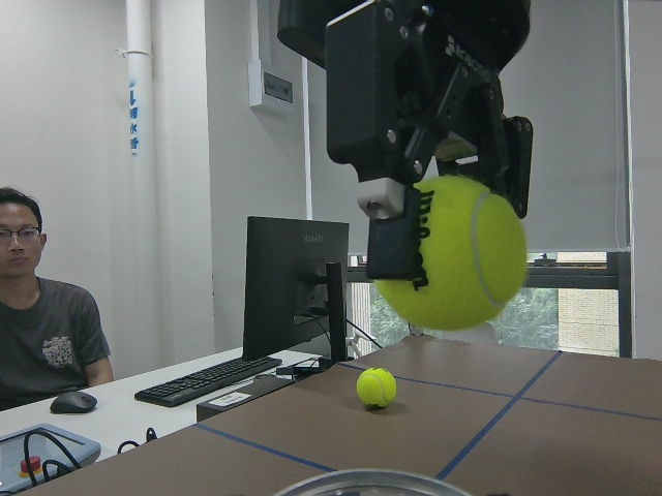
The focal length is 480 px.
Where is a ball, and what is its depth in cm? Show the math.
Pixel: (477, 257)
Opposite edges: (429, 328), (489, 190)
Size in the image = sqrt((489 - 429)^2 + (328 - 190)^2) = 150 px
True size: about 7.4 cm
Depth = focal length * true size / size in the image = 480 * 7.4 / 150 = 23.7 cm
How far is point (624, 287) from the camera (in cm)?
218.4
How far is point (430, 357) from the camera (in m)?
1.16
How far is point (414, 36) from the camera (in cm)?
23.1
